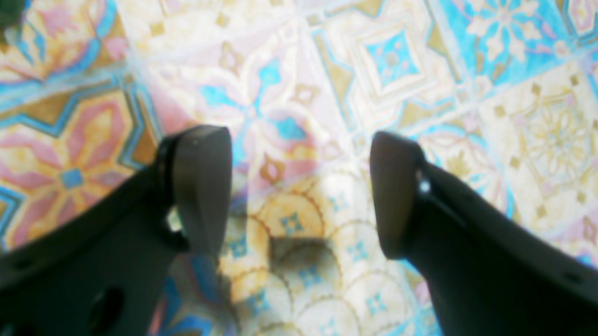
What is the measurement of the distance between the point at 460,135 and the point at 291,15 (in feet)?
0.398

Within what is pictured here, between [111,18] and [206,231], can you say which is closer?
[206,231]

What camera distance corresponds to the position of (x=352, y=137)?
0.554 ft

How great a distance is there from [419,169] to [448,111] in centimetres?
12.4

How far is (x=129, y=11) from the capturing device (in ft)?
0.491

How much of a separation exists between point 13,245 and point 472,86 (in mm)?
253

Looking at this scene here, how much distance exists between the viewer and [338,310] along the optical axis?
0.159 m

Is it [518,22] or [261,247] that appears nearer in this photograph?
[261,247]

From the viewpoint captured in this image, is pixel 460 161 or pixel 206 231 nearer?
pixel 206 231

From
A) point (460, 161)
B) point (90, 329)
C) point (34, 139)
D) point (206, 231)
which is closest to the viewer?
point (90, 329)

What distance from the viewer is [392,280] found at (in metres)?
0.167

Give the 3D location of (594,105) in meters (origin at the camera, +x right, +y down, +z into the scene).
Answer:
(0.204, -0.044, 0.210)

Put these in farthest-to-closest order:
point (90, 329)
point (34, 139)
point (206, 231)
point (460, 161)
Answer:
point (460, 161) > point (34, 139) > point (206, 231) > point (90, 329)

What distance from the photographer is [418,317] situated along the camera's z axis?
6.62 inches

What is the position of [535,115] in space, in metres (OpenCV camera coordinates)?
(0.153, -0.034, 0.198)

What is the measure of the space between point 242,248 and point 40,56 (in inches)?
5.19

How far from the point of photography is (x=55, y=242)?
0.196 feet

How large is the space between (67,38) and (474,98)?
22.5cm

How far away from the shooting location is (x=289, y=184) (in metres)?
0.159

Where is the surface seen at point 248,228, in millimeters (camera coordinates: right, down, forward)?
(-25, 30, 153)

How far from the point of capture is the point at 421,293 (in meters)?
0.170

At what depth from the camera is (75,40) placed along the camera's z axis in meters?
0.143

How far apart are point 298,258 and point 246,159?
57 millimetres
